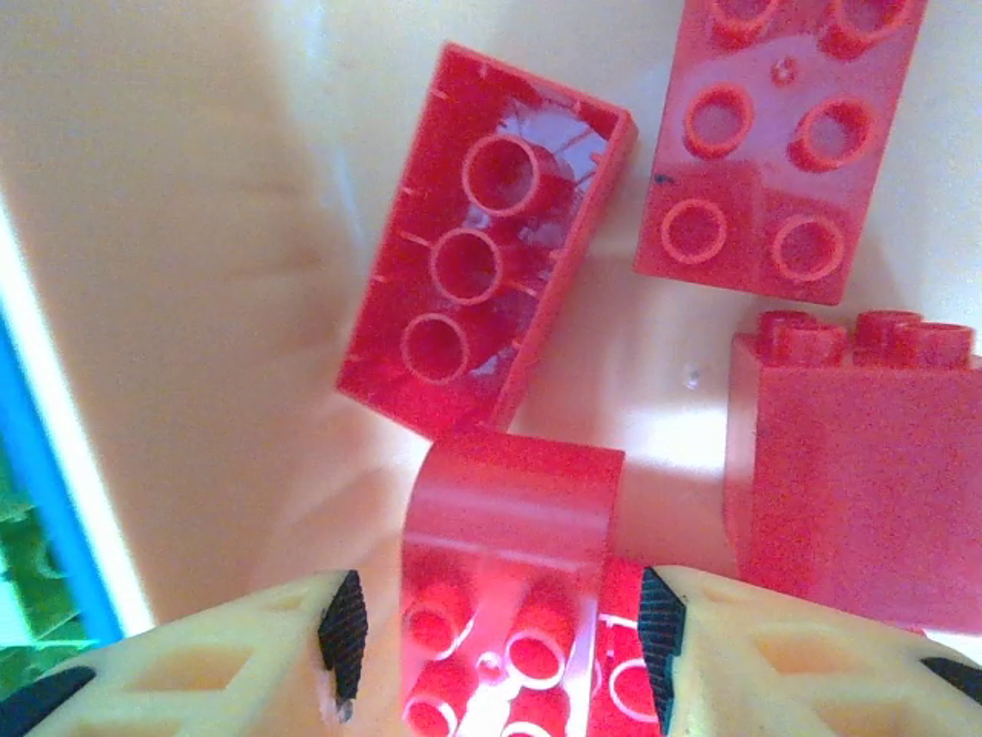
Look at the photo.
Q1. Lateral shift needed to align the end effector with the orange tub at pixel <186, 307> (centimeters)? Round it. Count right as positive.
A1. -5

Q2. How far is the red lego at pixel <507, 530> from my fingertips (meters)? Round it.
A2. 0.01

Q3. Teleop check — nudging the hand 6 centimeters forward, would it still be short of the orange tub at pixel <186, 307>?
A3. No

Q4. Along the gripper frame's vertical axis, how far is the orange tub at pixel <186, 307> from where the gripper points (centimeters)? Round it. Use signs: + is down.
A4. -4

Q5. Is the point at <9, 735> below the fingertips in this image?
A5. Yes

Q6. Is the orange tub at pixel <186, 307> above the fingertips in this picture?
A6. Yes

